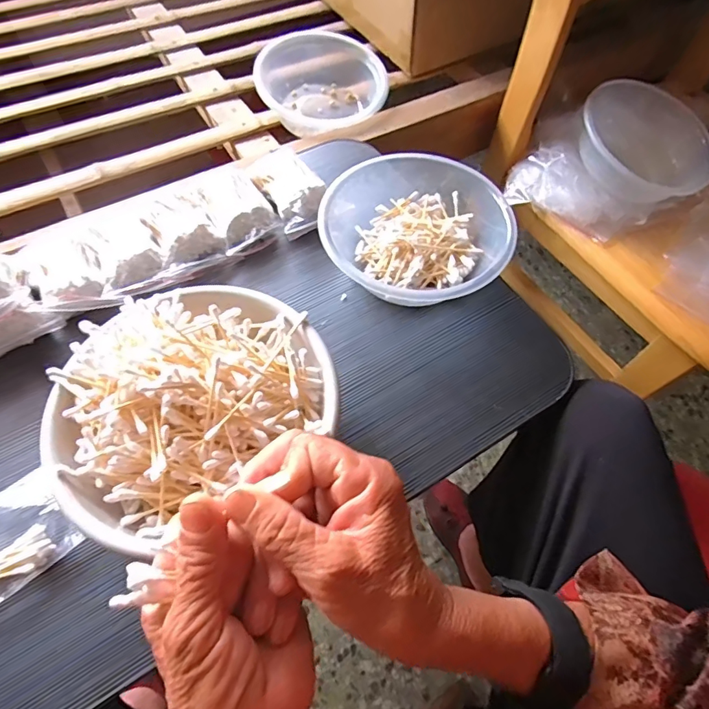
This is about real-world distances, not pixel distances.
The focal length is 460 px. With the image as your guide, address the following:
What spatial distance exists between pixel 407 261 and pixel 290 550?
295 mm

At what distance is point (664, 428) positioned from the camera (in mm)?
884

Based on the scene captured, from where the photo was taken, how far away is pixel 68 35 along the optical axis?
73.5 cm

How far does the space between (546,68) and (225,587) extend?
1.972ft

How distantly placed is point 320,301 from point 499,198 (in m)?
0.189

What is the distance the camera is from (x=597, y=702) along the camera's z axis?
239mm

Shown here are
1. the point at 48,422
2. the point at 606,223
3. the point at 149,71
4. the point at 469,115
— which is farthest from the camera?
the point at 149,71

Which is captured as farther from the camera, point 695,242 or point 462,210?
point 695,242

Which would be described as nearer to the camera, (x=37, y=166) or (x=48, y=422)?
(x=48, y=422)

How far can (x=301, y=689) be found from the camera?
0.222m

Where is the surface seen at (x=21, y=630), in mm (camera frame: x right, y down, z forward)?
(-219, 181, 301)

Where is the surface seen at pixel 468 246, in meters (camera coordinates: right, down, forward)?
(0.108, -0.102, 0.435)

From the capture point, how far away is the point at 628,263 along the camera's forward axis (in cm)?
54.5

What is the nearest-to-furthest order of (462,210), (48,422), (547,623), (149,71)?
1. (547,623)
2. (48,422)
3. (462,210)
4. (149,71)

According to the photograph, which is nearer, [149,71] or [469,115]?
[469,115]

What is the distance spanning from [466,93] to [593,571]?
576 mm

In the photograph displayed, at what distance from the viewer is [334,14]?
767 mm

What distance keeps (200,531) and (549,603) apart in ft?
0.622

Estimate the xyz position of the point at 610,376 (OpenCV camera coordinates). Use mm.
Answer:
(365, 31, 655)

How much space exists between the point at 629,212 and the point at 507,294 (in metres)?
0.246

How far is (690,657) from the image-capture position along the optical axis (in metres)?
0.251

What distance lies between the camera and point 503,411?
0.380 metres

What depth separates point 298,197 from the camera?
44.8cm
